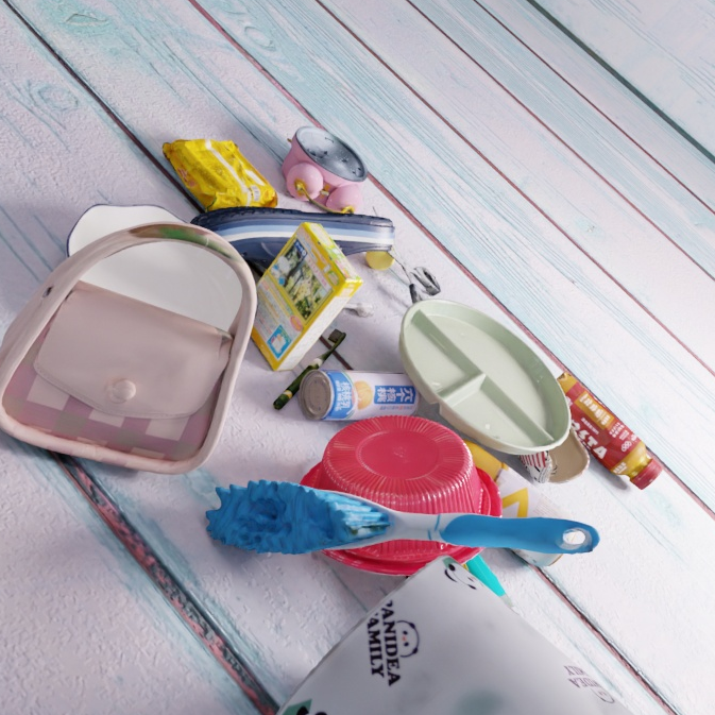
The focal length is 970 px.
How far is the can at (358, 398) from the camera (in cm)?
104.5
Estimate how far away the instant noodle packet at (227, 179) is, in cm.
121.2
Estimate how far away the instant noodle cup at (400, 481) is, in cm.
89.6
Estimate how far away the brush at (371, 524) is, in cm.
77.3
